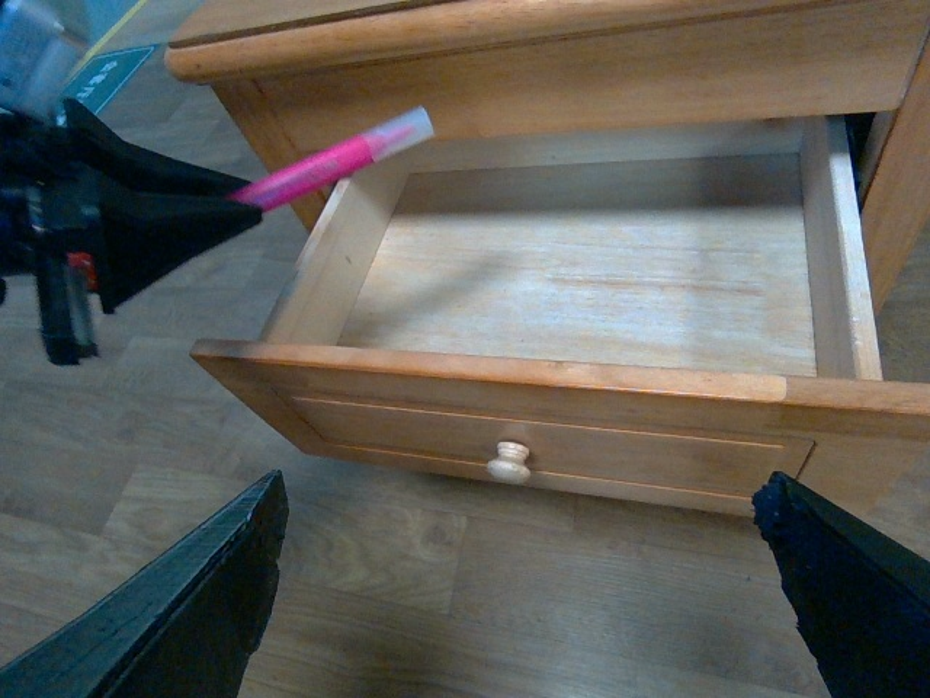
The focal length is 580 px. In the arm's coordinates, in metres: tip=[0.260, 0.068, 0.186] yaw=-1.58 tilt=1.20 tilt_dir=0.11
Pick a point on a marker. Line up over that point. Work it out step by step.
Marker: pixel (334, 160)
Where the gripper would land: below the picture
Offset right in the picture: about -0.095 m
Offset up in the picture: about 0.213 m
Picture right, in the arm's axes = (cos(yaw), sin(yaw)) = (cos(-1.58), sin(-1.58)) = (-0.009, -1.000)
Picture up, in the arm's axes = (-sin(yaw), cos(yaw)) = (1.000, -0.009)
Move = offset right * picture right + offset up * picture up = -0.095 * (-0.009, -1.000) + 0.213 * (1.000, -0.009) = (0.214, 0.093) m
Goal = tip + move = (0.260, 0.068) + (0.214, 0.093) = (0.474, 0.161) m
Distance to move = sqrt(0.214^2 + 0.093^2) = 0.233 m
Already lined up (within 0.02 m)? 0.233 >= 0.02, so no
